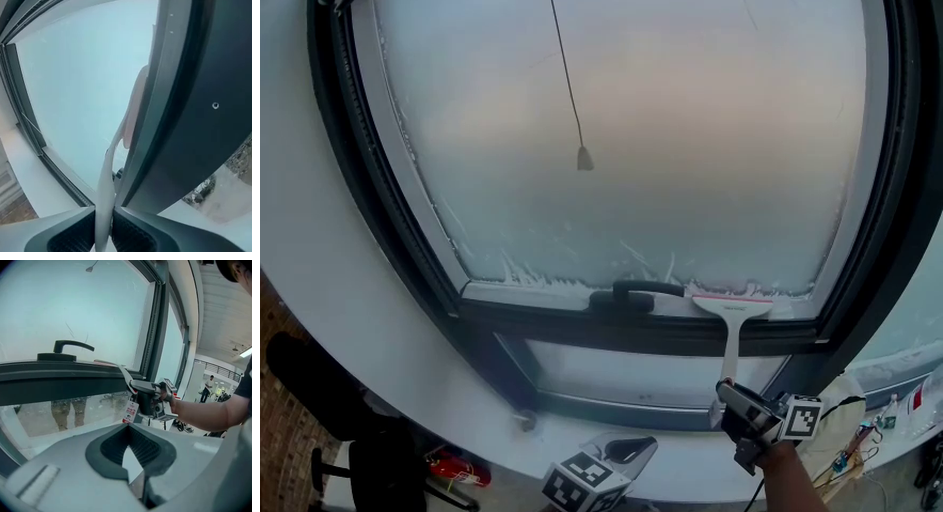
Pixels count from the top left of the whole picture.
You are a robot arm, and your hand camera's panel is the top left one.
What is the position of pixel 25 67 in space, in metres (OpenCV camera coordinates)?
(-0.477, -0.322, 0.443)

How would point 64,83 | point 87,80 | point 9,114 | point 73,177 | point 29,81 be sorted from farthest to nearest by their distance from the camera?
point 9,114
point 73,177
point 29,81
point 64,83
point 87,80

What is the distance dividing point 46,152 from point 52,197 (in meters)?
0.364

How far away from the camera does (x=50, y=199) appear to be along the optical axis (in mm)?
559

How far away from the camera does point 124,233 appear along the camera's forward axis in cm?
6.6

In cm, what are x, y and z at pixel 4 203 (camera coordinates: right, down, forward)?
(-185.5, 111.1, 96.1)

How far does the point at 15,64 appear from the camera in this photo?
1.516 ft

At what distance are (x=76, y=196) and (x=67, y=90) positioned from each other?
611 millimetres

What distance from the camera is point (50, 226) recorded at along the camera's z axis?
4.5 cm

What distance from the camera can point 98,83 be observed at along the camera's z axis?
245 mm

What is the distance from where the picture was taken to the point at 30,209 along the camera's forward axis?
1121 mm

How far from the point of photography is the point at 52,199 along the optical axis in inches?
22.23

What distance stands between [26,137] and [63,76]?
3.614ft

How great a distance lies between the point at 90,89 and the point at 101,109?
0.179 feet

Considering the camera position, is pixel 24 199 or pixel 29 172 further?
pixel 24 199

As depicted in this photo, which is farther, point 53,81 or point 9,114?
point 9,114

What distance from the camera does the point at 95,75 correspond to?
0.241 metres
